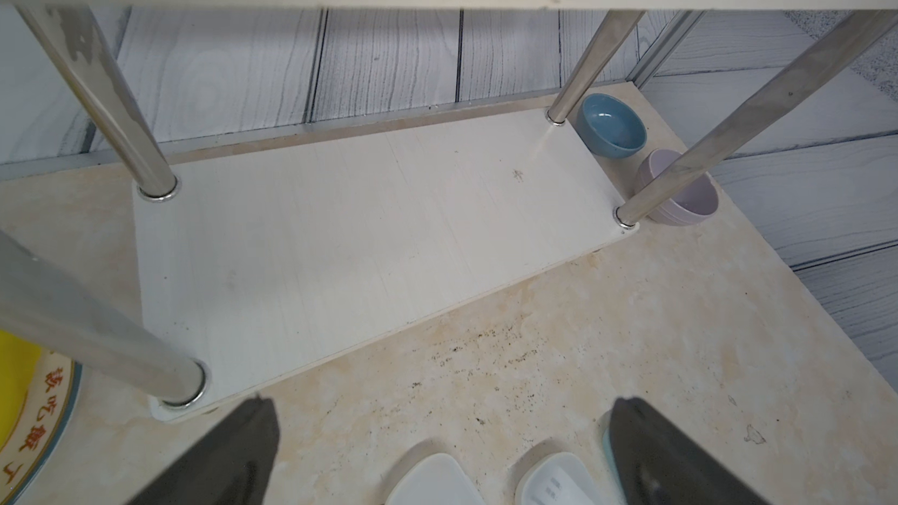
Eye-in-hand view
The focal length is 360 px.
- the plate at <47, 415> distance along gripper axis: 103mm
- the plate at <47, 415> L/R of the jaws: left
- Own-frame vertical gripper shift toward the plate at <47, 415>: down
